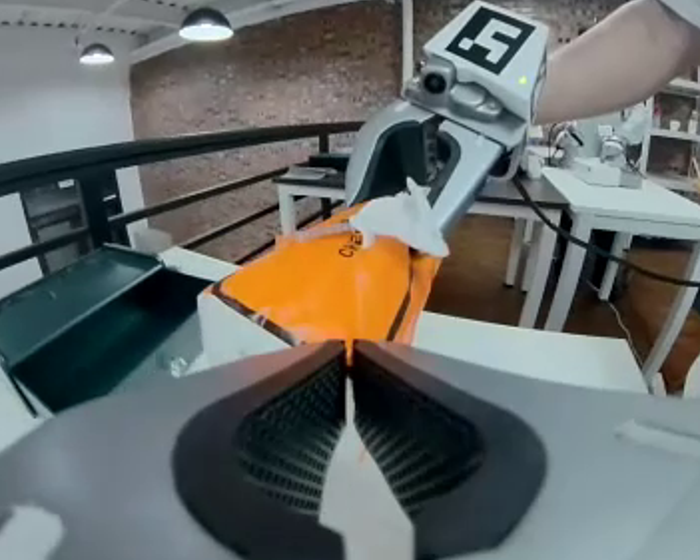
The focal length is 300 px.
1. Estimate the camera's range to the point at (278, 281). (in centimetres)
I'd say 12.8 cm.
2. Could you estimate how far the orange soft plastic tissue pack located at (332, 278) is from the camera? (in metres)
It's about 0.127 m away.
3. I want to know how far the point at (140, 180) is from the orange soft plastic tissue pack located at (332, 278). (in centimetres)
About 663.5 cm, straight-line.
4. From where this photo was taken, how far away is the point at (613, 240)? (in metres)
1.484 m.
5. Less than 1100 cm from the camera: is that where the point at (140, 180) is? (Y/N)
Y.
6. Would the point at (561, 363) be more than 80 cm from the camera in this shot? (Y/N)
N.
